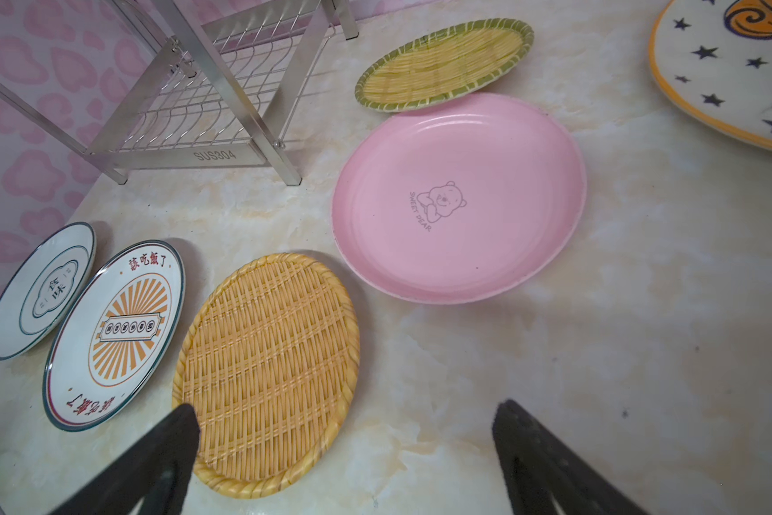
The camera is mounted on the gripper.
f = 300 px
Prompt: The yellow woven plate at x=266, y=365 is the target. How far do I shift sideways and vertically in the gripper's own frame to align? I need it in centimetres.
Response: You'd move 6.9 cm to the left and 11.2 cm down.

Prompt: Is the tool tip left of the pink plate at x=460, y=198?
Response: Yes.

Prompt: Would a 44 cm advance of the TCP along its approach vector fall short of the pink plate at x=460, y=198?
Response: No.

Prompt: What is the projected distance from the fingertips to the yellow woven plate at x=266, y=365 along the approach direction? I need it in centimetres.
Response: Estimated 12.7 cm.

